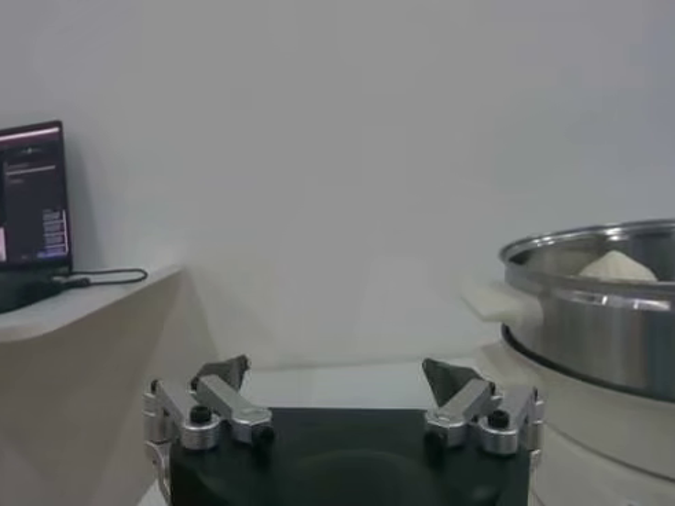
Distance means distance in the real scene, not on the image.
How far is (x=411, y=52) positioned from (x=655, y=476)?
0.601 metres

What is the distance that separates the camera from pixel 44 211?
75.1cm

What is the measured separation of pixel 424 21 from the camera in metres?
0.682

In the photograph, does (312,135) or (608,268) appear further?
(312,135)

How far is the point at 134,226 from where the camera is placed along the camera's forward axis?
30.91 inches

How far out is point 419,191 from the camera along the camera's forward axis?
71.1cm

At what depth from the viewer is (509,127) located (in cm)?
68.2

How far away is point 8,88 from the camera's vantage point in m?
0.795

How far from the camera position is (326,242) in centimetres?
74.1

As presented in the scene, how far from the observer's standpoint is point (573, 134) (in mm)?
670

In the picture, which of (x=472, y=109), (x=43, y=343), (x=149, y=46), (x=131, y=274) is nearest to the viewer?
(x=131, y=274)

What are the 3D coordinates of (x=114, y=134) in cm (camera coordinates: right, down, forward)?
(-38.9, -20.7, 77.2)

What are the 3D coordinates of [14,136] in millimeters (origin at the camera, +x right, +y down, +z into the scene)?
(-563, -202, 759)

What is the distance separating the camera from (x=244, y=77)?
0.729m

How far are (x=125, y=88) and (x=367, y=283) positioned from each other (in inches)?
20.88

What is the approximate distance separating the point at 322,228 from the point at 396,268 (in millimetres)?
136

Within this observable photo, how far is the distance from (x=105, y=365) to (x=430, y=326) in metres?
0.598

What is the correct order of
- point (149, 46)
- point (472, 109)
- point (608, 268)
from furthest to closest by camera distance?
point (149, 46) → point (472, 109) → point (608, 268)

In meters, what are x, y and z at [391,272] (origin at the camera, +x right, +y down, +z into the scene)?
(0.086, 0.032, 0.733)

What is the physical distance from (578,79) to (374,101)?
0.292 meters

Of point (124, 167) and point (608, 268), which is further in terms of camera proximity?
point (124, 167)

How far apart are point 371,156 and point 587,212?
1.086 feet

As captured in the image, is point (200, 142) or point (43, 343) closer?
point (200, 142)
